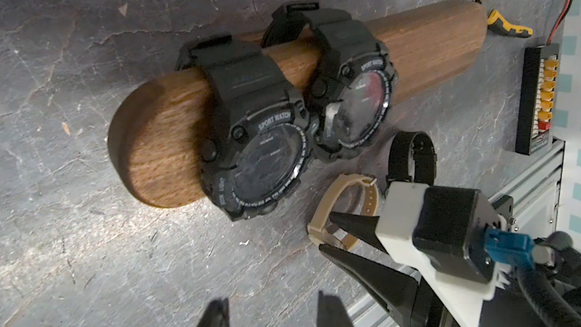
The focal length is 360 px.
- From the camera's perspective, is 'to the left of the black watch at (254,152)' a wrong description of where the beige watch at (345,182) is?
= yes
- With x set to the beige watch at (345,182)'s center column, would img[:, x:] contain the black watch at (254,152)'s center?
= no
